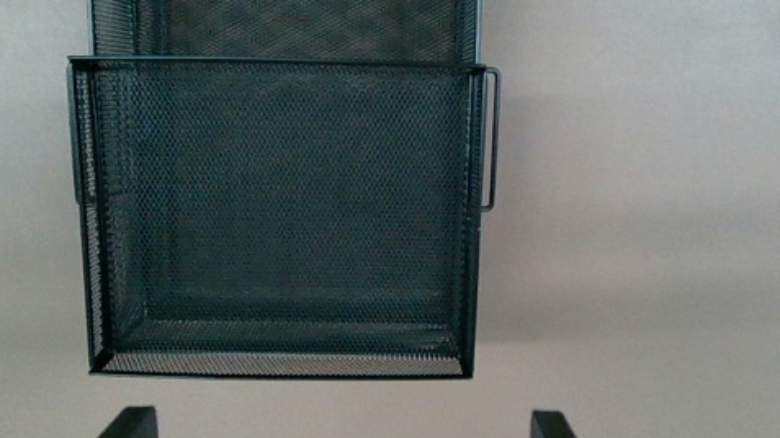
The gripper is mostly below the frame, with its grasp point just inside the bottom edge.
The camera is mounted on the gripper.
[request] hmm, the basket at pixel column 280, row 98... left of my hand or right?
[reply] left
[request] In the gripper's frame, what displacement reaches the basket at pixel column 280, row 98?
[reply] 7.6 centimeters left, 9.7 centimeters up, 36.7 centimeters forward.
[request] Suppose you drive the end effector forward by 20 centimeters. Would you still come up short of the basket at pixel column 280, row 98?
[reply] Yes.
